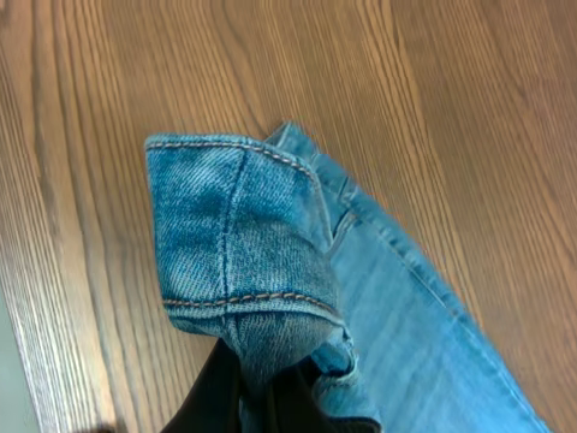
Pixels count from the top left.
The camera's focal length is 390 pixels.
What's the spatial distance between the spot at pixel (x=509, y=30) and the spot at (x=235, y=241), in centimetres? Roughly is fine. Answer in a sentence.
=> From the spot at pixel (x=509, y=30) to the spot at (x=235, y=241) it is 48cm.
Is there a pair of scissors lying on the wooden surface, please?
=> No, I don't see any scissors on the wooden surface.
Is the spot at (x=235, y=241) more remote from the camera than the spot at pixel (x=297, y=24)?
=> No
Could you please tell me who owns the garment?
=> Sorry, the photo can't tell me that.
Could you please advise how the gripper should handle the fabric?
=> Hold a bunched fold of it firmly and move slowly so that it doesn't slip or snag.
